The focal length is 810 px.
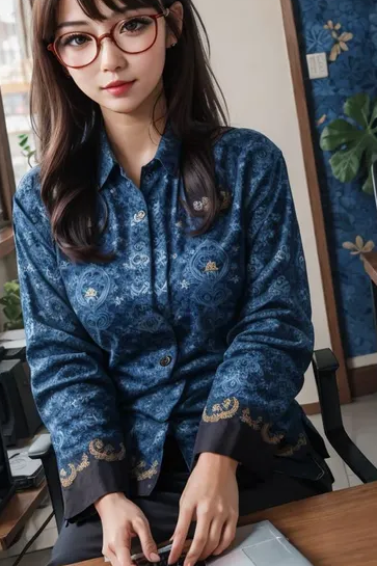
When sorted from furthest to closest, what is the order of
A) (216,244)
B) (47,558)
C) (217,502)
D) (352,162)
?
(352,162)
(47,558)
(216,244)
(217,502)

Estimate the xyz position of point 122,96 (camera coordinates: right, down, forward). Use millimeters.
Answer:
(-107, -300, 1294)

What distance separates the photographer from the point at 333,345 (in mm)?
3626

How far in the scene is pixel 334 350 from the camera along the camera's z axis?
362cm

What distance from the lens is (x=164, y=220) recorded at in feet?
4.50

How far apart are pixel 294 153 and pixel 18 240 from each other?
223 cm

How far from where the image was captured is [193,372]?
1.35 m

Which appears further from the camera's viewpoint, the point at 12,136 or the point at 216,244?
the point at 12,136

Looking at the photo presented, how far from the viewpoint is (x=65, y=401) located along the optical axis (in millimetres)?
1339

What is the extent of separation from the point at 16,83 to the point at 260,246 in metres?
3.00

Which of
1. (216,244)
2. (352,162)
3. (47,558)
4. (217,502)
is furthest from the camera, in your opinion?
(352,162)

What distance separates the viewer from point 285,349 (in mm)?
1324

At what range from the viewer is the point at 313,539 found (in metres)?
1.03

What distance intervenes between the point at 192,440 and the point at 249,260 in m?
0.31

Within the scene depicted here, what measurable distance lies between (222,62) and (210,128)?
2.08 meters

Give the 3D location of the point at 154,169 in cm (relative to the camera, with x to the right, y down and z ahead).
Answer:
(-6, -20, 140)

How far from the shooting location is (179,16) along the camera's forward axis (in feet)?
4.55

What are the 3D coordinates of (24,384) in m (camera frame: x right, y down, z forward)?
(-0.50, 0.31, 2.49)

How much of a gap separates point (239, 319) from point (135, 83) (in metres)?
0.43

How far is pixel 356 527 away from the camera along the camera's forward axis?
40.9 inches

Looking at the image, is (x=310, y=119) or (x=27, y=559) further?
(x=310, y=119)

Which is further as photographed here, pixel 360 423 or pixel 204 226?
pixel 360 423

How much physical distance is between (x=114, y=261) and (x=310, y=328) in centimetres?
35
